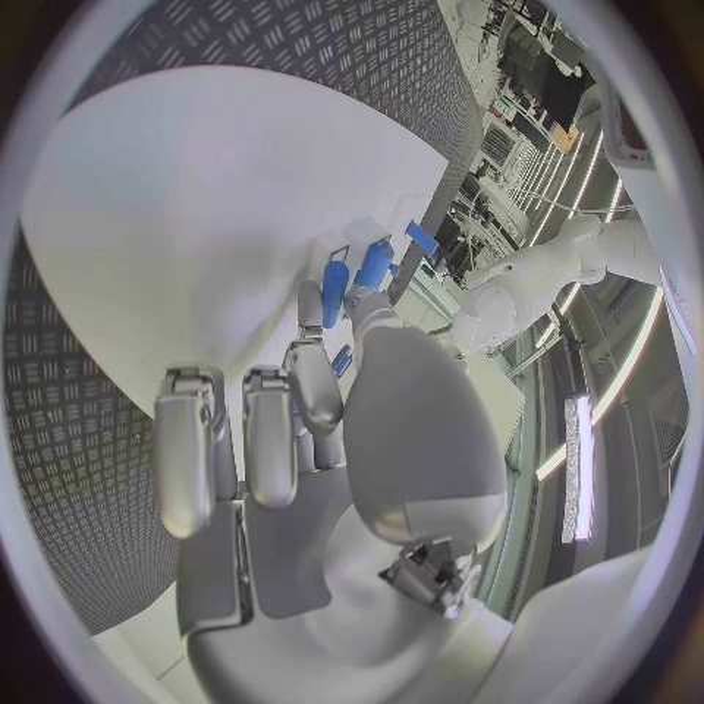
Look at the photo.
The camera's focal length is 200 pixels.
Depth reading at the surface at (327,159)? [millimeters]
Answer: about 77 millimeters
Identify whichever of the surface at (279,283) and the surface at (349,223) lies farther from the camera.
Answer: the surface at (349,223)
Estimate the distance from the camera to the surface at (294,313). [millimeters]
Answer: about 138 millimeters
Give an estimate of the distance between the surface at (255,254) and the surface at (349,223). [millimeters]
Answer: about 74 millimeters
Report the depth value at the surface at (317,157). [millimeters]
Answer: about 72 millimeters
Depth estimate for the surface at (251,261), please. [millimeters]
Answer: about 79 millimeters
